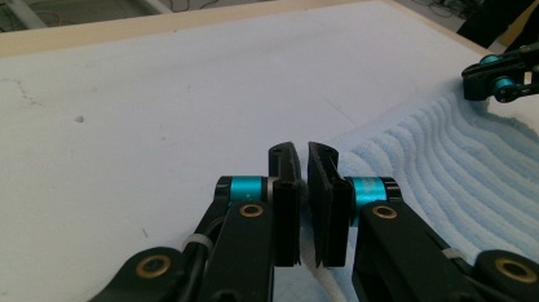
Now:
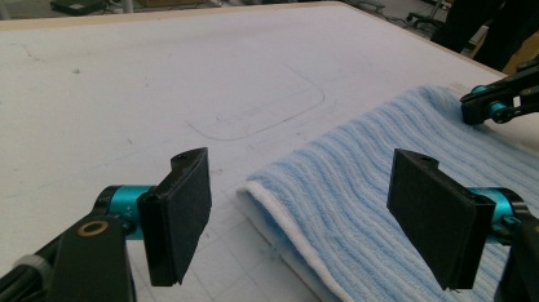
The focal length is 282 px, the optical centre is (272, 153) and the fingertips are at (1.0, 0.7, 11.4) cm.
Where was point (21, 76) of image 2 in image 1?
[14, 131]
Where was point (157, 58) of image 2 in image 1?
[173, 92]
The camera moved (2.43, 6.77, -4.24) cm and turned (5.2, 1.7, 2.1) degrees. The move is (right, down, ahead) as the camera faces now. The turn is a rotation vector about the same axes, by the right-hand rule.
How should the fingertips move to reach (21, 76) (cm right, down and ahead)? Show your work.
In image 1: (14, 131)
Lens distortion: small
With the camera's turn undone = (14, 131) rotated by (-5.2, -1.7, -2.1) degrees = (-2, 166)
Disparity in y = 166 - 76 = 90 px
Pixels from centre = 166 - 153 = 13 px
Depth = (focal length * move down - pixels from centre * move ahead) / disparity = (282 * 6.77 - 13 * (-4.24)) / 90 = (1909.14 - (-55.12)) / 90 = 1964.26 / 90 = 21.8 cm
Right of the camera: about -19.7 cm
Down from the camera: about -6.1 cm
Offset = (right, down, depth) - fingertips = (-19.7, -6.1, 21.8) - (1.0, 0.7, 11.4) = (-20.7, -6.8, 10.4) cm
If I closed now, would that point be between the fingertips? no
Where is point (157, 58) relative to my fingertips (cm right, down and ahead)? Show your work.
In image 1: (173, 92)
Lens distortion: small
With the camera's turn undone = (173, 92) rotated by (-5.2, -1.7, -2.1) degrees = (163, 122)
Disparity in y = 122 - 58 = 64 px
Pixels from centre = 122 - 153 = -31 px
Depth = (focal length * move down - pixels from centre * move ahead) / disparity = (282 * 6.77 - (-31) * (-4.24)) / 64 = (1909.14 - 131.44) / 64 = 1777.7 / 64 = 27.8 cm
Right of the camera: about -11.5 cm
Down from the camera: about -9.5 cm
Offset = (right, down, depth) - fingertips = (-11.5, -9.5, 27.8) - (1.0, 0.7, 11.4) = (-12.5, -10.2, 16.4) cm
If I closed now, would that point be between the fingertips? no
